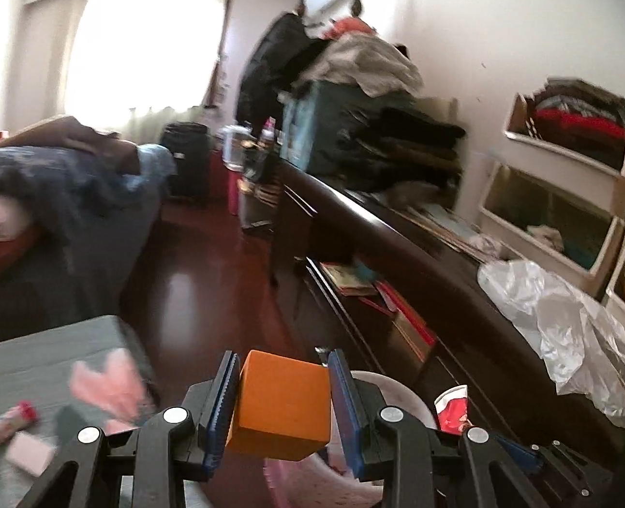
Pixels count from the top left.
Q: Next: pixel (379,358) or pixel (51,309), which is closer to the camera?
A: pixel (51,309)
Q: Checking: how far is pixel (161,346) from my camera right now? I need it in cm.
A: 98.2
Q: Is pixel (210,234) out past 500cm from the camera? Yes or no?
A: No
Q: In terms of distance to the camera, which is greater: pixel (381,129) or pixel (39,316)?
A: pixel (381,129)
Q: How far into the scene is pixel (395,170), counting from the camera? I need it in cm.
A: 63.3
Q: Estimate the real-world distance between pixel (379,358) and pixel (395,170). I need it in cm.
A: 41.6
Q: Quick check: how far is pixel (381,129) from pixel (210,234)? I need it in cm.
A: 166.9
